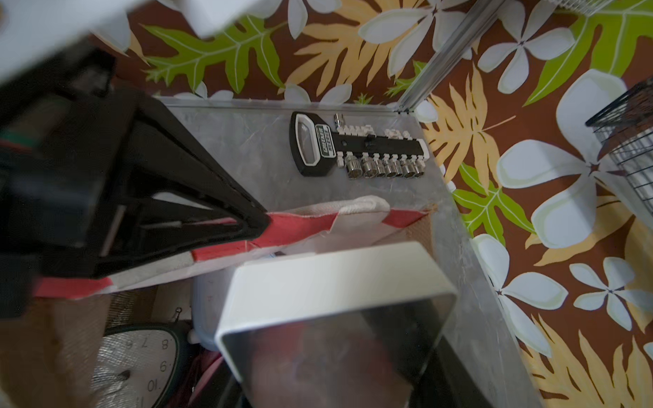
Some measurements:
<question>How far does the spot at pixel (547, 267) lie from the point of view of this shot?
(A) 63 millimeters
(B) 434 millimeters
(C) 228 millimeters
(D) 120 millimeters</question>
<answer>B</answer>
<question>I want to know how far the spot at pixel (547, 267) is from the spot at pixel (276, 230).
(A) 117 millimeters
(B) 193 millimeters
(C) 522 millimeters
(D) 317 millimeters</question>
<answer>C</answer>
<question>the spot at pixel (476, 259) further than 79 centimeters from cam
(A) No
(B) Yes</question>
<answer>A</answer>
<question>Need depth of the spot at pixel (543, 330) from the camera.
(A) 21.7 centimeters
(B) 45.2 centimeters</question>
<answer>B</answer>
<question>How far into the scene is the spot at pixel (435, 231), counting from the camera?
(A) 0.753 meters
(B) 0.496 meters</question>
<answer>B</answer>
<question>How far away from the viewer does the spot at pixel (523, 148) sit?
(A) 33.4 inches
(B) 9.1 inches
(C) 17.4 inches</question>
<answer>C</answer>
